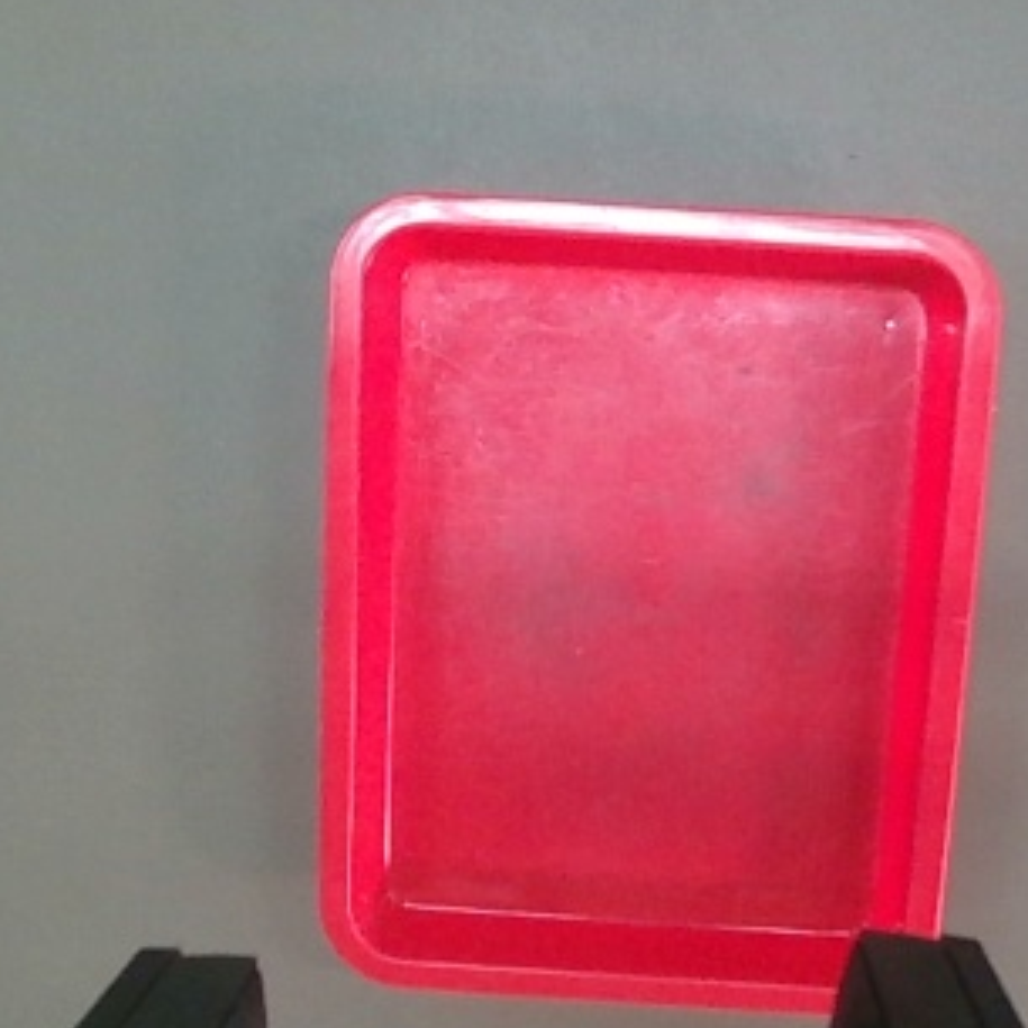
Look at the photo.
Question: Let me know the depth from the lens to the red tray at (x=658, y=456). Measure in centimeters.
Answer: 55.3 centimeters

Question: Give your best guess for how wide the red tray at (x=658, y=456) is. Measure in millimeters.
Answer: 264 millimeters

